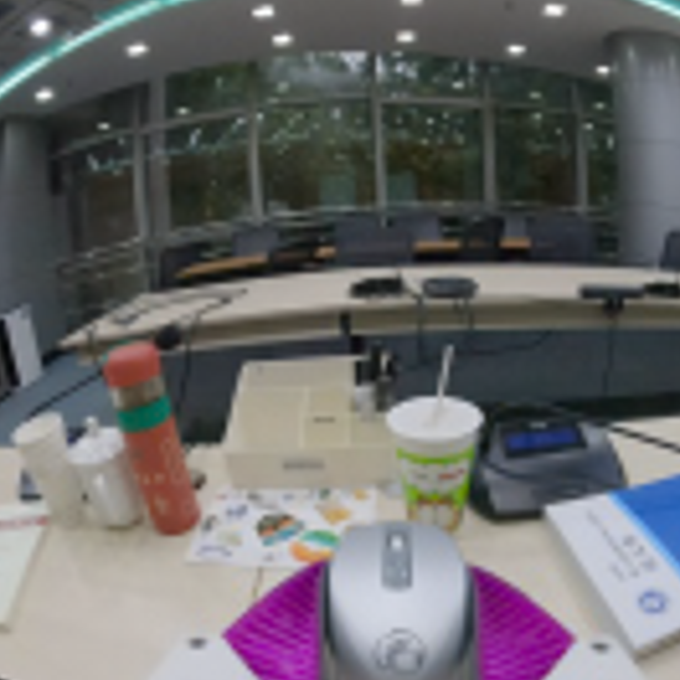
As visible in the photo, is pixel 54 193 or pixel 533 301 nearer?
pixel 533 301

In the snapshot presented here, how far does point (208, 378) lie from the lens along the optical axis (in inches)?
121.53

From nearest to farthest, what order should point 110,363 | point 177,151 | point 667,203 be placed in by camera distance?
point 110,363 < point 667,203 < point 177,151

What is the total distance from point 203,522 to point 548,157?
556.7cm

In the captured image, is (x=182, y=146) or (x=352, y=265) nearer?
(x=352, y=265)

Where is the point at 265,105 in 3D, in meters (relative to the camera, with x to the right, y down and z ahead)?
(-0.931, -2.734, 4.673)

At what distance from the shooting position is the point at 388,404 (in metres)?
0.58

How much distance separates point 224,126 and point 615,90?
4.16 m

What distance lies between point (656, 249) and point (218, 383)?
12.112 ft

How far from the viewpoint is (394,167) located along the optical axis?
4.94 metres

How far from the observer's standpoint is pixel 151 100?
174.98 inches

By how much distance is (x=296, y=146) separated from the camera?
484.6cm

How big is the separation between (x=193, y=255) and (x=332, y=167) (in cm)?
182.7

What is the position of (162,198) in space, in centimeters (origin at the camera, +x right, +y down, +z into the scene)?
(-213.2, -172.2, 488.3)

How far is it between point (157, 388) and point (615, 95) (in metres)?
4.63

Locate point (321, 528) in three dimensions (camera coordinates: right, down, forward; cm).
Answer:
(-2.4, 21.0, 47.8)

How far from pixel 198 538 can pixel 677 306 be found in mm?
1847

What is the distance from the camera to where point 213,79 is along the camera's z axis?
445.5 centimetres

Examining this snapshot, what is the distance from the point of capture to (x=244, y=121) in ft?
15.36

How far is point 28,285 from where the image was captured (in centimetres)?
404.7

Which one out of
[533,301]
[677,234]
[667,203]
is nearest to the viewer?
[533,301]

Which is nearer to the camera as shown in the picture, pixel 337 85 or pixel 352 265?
pixel 352 265

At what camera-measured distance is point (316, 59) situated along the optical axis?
4477 millimetres
